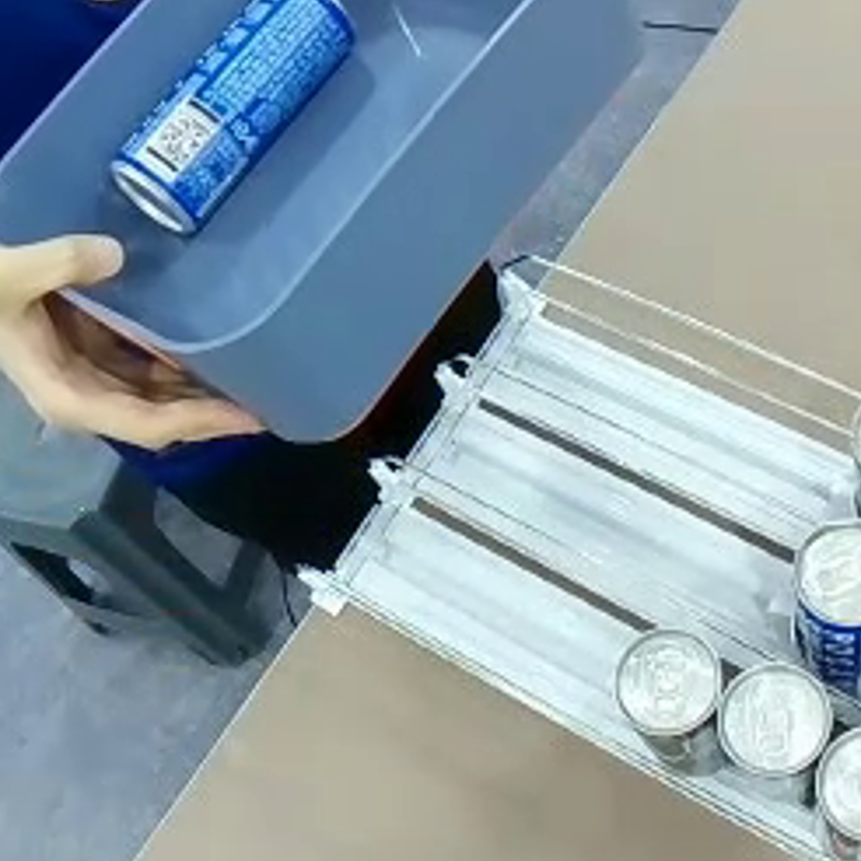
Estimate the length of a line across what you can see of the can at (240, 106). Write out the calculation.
Real size ≈ 5.1 cm
Endpoints: (194, 66), (274, 135)
Size in the image = √((274 - 194)² + (135 - 66)²) = 106 px
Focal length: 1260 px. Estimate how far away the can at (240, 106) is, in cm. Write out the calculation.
Distance = focal length × real size / size in the image = 1260 × 5.1 / 106 = 60.6 cm
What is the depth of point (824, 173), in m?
0.789
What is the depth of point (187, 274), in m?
0.599
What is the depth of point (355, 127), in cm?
61.1
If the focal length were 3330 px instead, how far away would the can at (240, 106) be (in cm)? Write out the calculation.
Distance = focal length × real size / size in the image = 3330 × 5.1 / 106 = 160.2 cm
